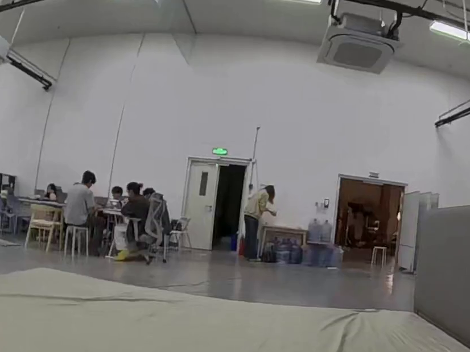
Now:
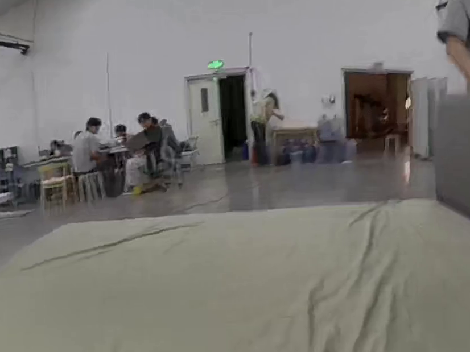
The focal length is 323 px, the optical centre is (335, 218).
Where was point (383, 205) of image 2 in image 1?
[360, 313]
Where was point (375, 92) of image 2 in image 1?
[368, 202]
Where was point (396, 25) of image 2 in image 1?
[396, 138]
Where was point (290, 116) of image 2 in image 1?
[282, 214]
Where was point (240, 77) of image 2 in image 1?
[241, 168]
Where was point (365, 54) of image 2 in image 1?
[363, 163]
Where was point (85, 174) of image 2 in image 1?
[73, 226]
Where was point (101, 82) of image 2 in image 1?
[110, 140]
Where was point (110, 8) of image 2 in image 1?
[133, 71]
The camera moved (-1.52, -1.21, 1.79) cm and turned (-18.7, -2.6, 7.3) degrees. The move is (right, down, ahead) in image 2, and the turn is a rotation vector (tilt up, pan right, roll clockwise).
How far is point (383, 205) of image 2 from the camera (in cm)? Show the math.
In image 1: (360, 313)
Lens distortion: small
Corrected for the turn = (360, 313) rotated by (18.7, 2.6, -7.3) degrees = (379, 201)
Parallax in x = 379 − 383 = -4 px, too small to triangulate
Depth ≈ 145.1 cm
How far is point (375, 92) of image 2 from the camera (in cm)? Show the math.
In image 1: (368, 202)
Lens distortion: too large to triangulate
Depth ≈ 782.1 cm
